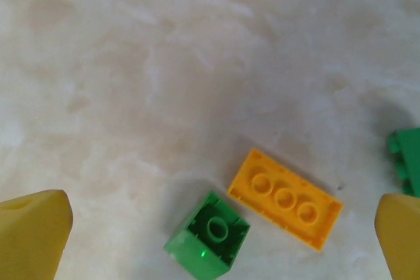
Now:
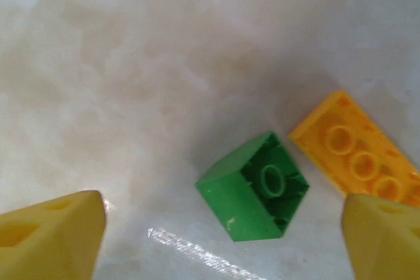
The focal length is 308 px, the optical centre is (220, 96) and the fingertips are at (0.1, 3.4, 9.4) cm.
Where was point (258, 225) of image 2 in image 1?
[212, 266]
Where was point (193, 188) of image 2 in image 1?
[163, 250]
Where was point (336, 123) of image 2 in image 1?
[256, 173]
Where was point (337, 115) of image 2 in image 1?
[256, 167]
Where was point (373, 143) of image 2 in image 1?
[288, 180]
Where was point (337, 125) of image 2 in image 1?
[257, 174]
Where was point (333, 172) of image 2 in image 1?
[264, 210]
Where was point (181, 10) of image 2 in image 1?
[127, 120]
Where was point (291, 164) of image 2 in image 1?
[231, 213]
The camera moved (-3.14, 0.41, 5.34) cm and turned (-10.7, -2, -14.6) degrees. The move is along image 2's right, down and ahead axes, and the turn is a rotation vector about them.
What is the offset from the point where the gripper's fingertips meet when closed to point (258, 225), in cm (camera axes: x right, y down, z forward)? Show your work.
Match in image 1: (212, 266)
Lens distortion: small
Corrected for the turn = (212, 266) rotated by (10.7, 2, 14.6) degrees = (191, 192)
Disparity in x = 191 - 258 = -67 px
Pixels from centre = 191 - 220 = -29 px
Depth = (focal length · move right - pixels from centre · move ahead) / disparity = (308 · (-3.14) - (-29) · 5.34) / (-67) = (-967.12 - (-154.86)) / (-67) = -812.26 / (-67) = 12.1 cm
Right of the camera = (x - centre x) · depth / focal length = (258 - 220) · 12.1 / 308 = 1.5 cm
Down from the camera = (y - centre y) · depth / focal length = (225 - 96) · 12.1 / 308 = 5.1 cm
From the fingertips = (right, down, depth) - fingertips = (1.5, 5.1, 12.1) - (0.1, 3.4, 9.4) = (1.4, 1.7, 2.7) cm
Between the fingers? no
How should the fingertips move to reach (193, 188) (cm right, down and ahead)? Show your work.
Match in image 1: (163, 250)
Lens distortion: small
Corrected for the turn = (163, 250) rotated by (10.7, 2, 14.6) degrees = (150, 167)
Disparity in x = 150 - 193 = -43 px
Pixels from centre = 150 - 220 = -70 px
Depth = (focal length · move right - pixels from centre · move ahead) / disparity = (308 · (-3.14) - (-70) · 5.34) / (-43) = (-967.12 - (-373.8)) / (-43) = -593.32 / (-43) = 13.8 cm
Right of the camera = (x - centre x) · depth / focal length = (193 - 220) · 13.8 / 308 = -1.2 cm
Down from the camera = (y - centre y) · depth / focal length = (188 - 96) · 13.8 / 308 = 4.1 cm
From the fingertips = (right, down, depth) - fingertips = (-1.2, 4.1, 13.8) - (0.1, 3.4, 9.4) = (-1.3, 0.7, 4.4) cm
Between the fingers? no
